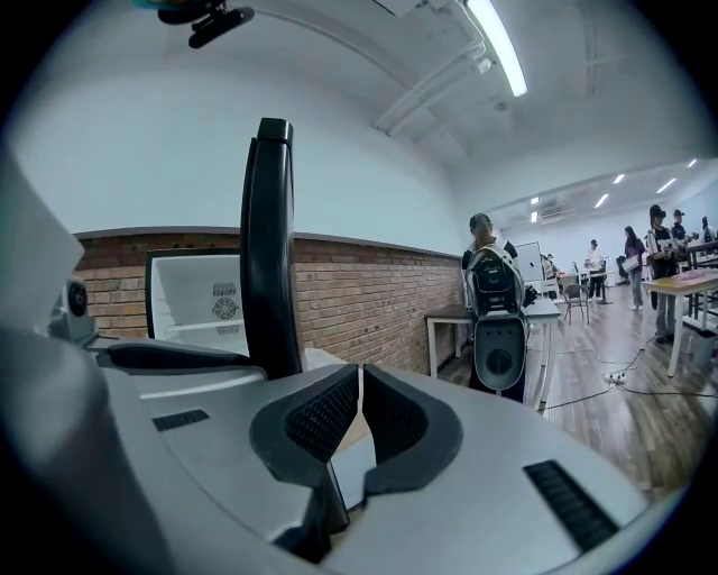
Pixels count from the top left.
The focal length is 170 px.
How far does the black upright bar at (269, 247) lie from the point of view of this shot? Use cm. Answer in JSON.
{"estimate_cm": 10.0}
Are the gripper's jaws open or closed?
Nearly closed.
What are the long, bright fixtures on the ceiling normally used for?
They are normally used to light the room.
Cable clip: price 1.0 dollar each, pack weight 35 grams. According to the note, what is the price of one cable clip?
One cable clip costs 1.0 dollar.
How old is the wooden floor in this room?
The photo can't show that.
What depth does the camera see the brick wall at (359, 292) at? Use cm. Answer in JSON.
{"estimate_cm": 123.1}
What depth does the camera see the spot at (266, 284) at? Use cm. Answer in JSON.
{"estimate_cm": 9.8}
